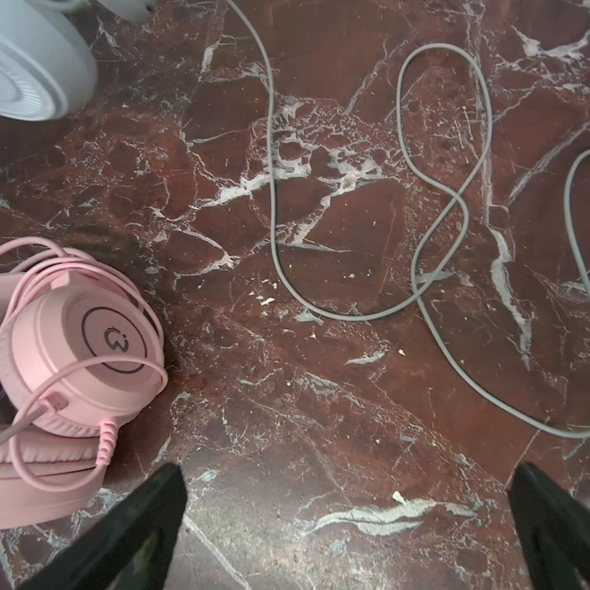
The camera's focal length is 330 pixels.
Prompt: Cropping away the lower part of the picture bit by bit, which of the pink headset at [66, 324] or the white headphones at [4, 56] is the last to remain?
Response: the white headphones

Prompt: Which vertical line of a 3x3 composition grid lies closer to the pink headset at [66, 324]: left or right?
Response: left

